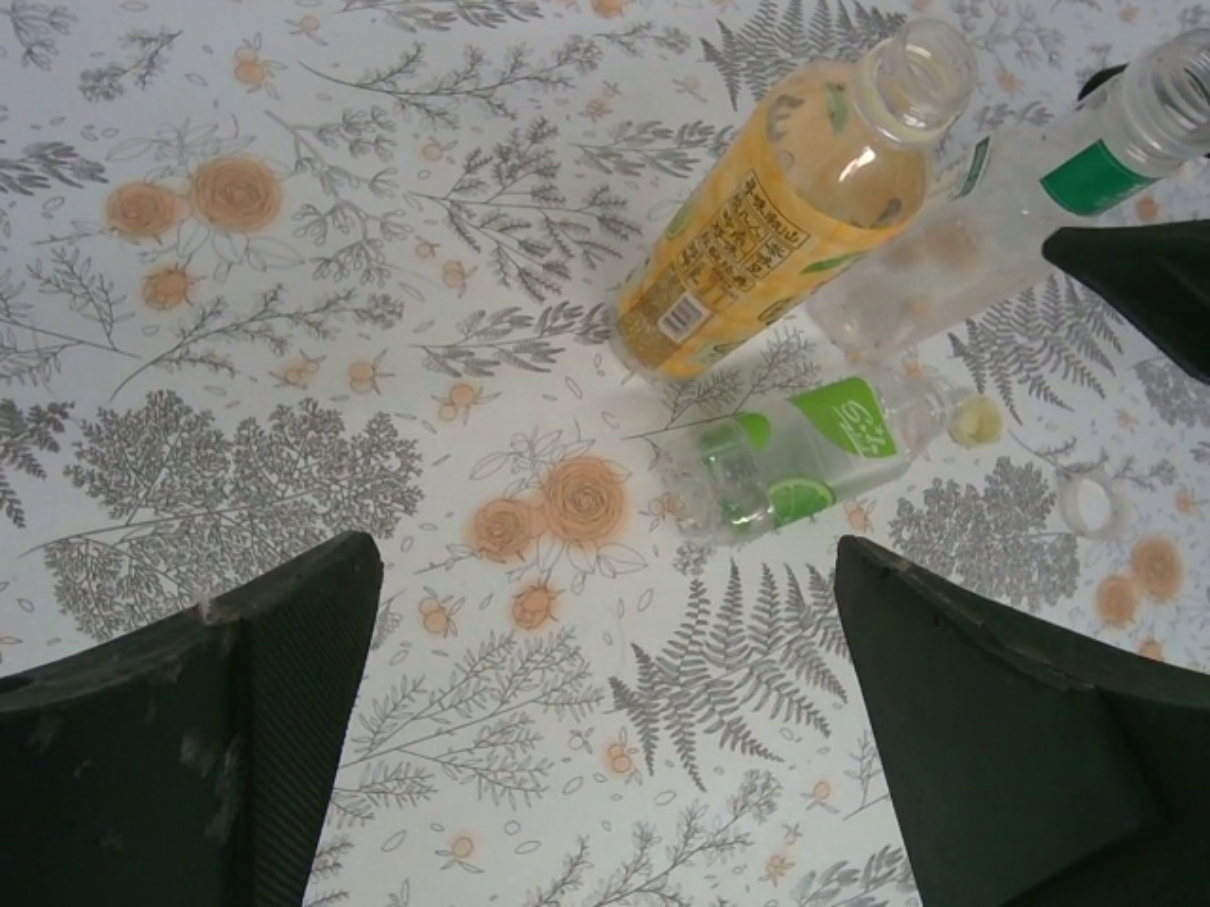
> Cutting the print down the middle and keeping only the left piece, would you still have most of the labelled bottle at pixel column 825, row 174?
No
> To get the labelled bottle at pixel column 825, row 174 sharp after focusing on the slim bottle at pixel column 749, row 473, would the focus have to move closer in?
Yes
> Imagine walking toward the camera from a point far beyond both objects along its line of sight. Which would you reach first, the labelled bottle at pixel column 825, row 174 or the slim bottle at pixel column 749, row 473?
The slim bottle
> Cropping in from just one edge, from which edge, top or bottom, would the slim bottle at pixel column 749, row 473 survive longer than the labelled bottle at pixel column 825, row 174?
Top
